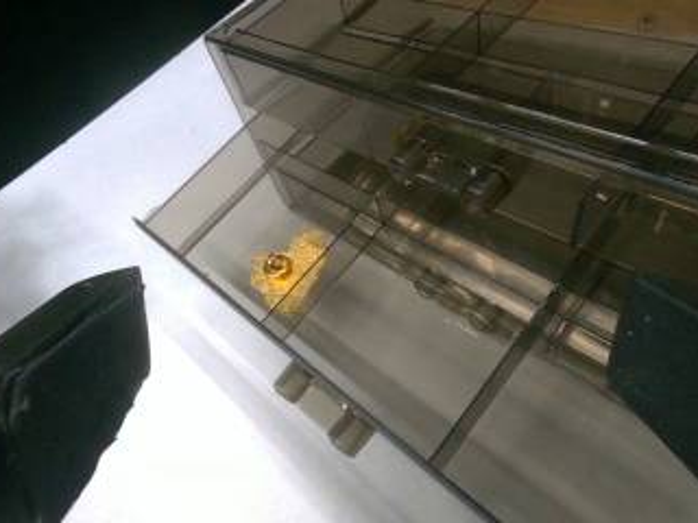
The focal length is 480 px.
pixel <315, 77> farther than pixel <452, 127> by	26 mm
real distance the drawer handle at <326, 408> to pixel <452, 127>	89 mm
viewer distance to pixel <245, 88>	191 mm
pixel <217, 271> depth (from camera)	251 mm
viewer distance to the drawer handle at <326, 408>	143 mm
depth at pixel <679, 373>	74 mm
pixel <356, 330> z-depth	211 mm
pixel <166, 371> distance from lens	222 mm
